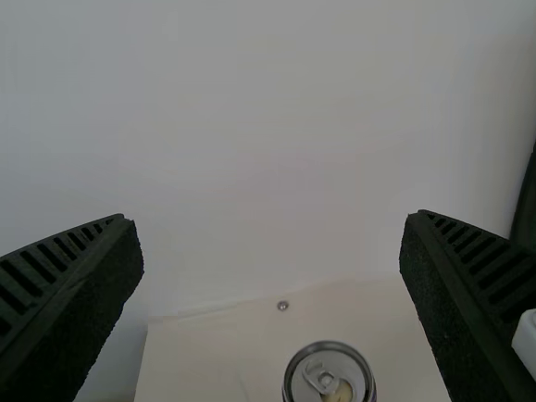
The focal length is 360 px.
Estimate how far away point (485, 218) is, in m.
0.47
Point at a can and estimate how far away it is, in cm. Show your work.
Location: (328, 384)
Edge pixels: (283, 380), (374, 380)
Size in pixels = 374 - 283 = 91 px
Physical size ~ 5.5 cm
Depth = focal length * physical size / size in pixels = 360 * 5.5 / 91 = 21.8 cm
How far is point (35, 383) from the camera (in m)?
0.07
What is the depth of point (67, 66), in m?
0.29
